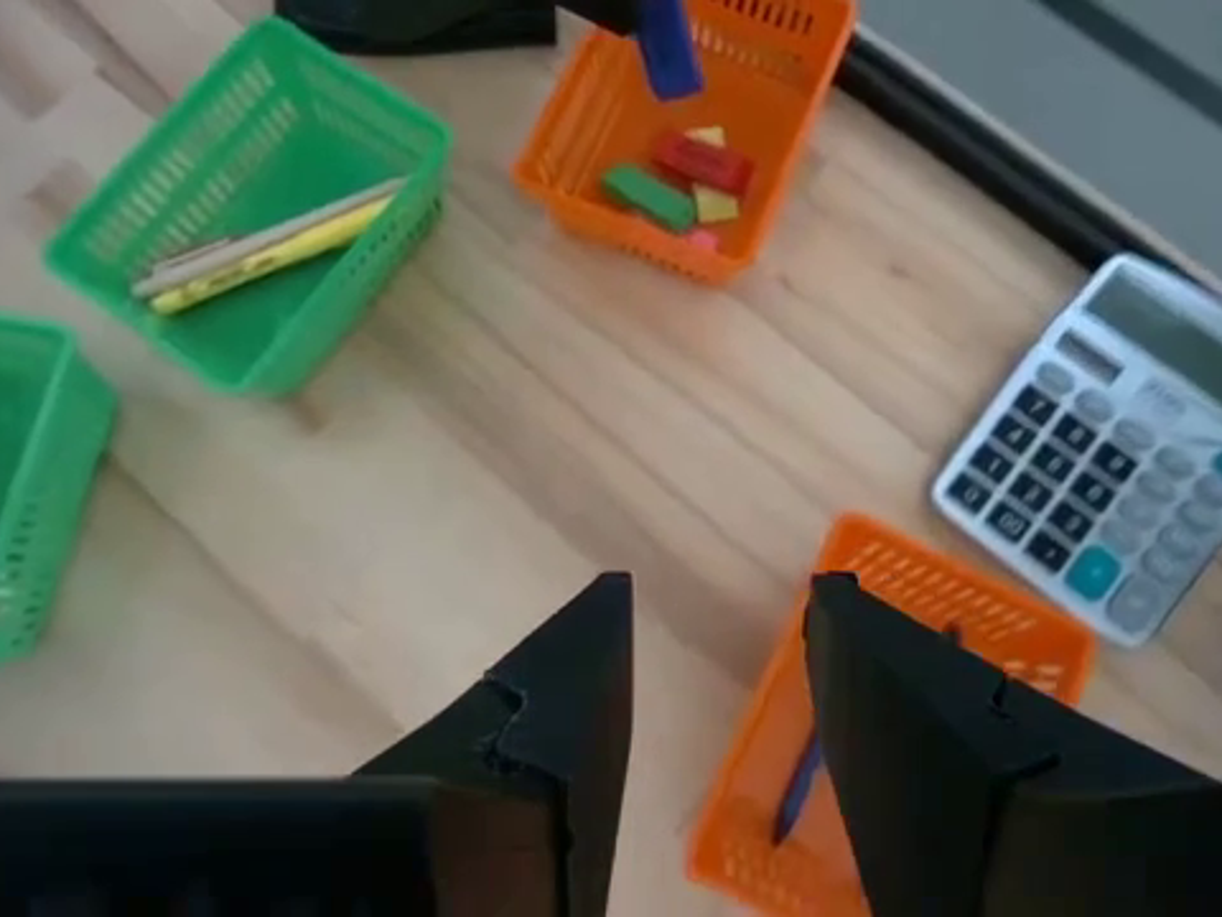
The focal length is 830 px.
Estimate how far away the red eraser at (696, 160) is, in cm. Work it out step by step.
Physical size ≈ 4.9 cm
Opposite edges: (657, 147), (749, 178)
Size in pixels = √((749 - 657)² + (178 - 147)²) = 97 px
Depth = focal length · physical size / size in pixels = 830 · 4.9 / 97 = 41.9 cm
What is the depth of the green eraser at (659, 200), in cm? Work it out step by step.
Physical size ≈ 5.0 cm
Opposite edges: (607, 172), (694, 220)
Size in pixels = √((694 - 607)² + (220 - 172)²) = 99 px
Depth = focal length · physical size / size in pixels = 830 · 5.0 / 99 = 41.9 cm
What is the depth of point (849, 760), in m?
0.090
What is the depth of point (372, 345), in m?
0.404
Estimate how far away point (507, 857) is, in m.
0.045
